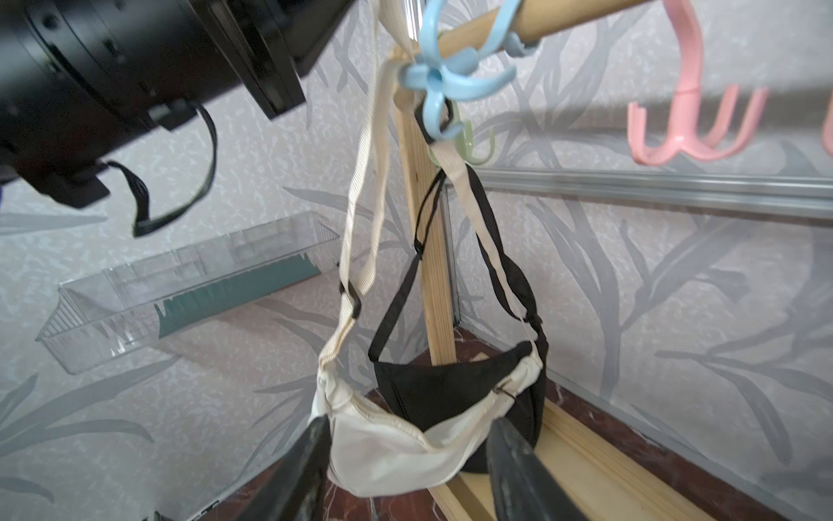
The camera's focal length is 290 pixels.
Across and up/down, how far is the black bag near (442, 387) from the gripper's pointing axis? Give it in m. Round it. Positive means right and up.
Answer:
[0.06, -0.31]
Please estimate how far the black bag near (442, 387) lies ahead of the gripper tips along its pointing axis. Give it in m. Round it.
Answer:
0.30
